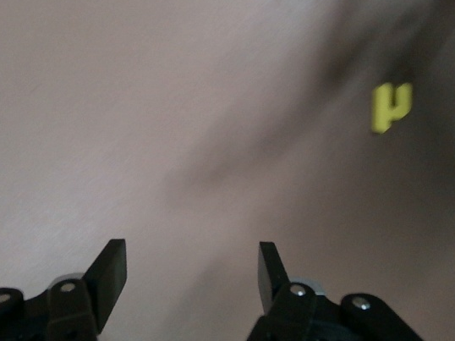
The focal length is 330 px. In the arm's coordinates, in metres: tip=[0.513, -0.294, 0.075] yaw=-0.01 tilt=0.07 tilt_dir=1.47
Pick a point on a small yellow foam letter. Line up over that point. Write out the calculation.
Small yellow foam letter: at (387, 110)
Going straight down, the gripper lands at: (198, 222)
Error right in the picture ≈ 0.139 m
Error up in the picture ≈ 0.081 m
Picture right, in the arm's axes = (cos(yaw), sin(yaw)) = (cos(-0.01), sin(-0.01)) = (1.000, -0.010)
Picture up, in the arm's axes = (-sin(yaw), cos(yaw)) = (0.010, 1.000)
Move = error right · picture right + error up · picture up = 0.139 · (1.000, -0.010) + 0.081 · (0.010, 1.000) = (0.140, 0.080) m
Goal = tip + move = (0.513, -0.294) + (0.140, 0.080) = (0.653, -0.214) m
Distance to move = √(0.140² + 0.080²) = 0.161 m
Lined up before the move (within 0.02 m)? 0.161 ≥ 0.02, so no
